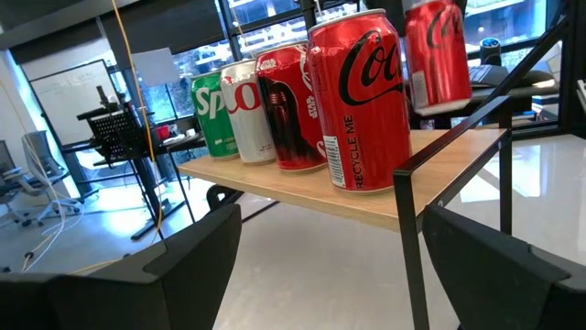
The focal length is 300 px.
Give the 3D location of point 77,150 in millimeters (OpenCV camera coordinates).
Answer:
(-2769, -219, 3722)

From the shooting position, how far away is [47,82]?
347.8 cm

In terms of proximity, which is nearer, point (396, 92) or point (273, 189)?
point (396, 92)

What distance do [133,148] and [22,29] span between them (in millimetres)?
2613

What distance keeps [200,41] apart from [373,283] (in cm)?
335.6

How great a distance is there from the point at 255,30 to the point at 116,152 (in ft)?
5.936

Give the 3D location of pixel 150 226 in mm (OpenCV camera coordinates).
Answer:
(-1341, 543, 2727)

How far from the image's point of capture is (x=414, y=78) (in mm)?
356

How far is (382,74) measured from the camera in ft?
0.612

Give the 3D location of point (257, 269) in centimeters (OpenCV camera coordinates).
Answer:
(-5.4, 14.3, 42.1)

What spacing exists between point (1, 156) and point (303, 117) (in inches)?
175.50

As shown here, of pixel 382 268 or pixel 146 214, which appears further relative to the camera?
pixel 146 214

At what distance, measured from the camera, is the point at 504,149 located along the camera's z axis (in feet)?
0.887

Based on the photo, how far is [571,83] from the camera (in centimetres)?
58.4

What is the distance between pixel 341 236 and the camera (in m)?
0.451

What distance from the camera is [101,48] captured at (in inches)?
129.87

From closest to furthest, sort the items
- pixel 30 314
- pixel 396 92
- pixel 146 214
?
pixel 30 314, pixel 396 92, pixel 146 214

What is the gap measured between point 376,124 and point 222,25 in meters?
3.332

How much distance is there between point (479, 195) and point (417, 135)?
0.220 meters

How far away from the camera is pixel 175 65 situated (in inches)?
118.27

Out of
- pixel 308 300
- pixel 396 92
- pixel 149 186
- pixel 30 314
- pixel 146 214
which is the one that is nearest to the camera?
pixel 30 314

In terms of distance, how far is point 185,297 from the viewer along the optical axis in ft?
0.231
